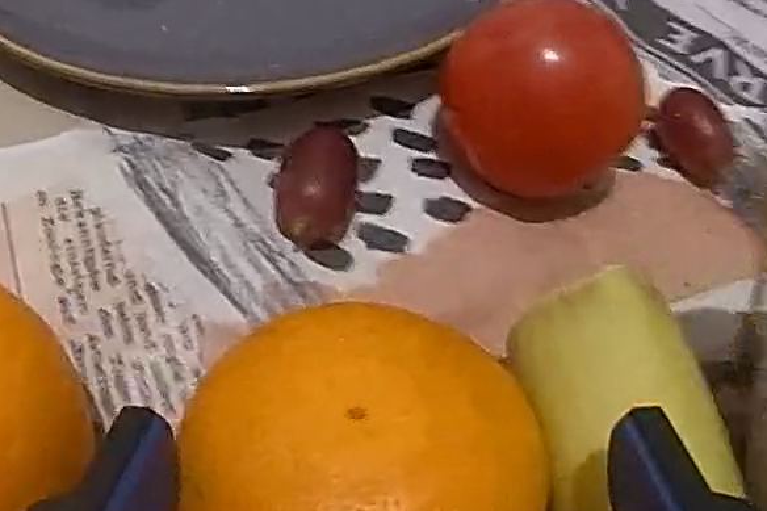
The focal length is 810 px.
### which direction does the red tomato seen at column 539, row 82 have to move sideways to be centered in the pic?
Left

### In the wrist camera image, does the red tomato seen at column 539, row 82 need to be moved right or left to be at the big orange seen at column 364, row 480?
Left

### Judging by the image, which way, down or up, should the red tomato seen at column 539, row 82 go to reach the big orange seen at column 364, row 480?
Down

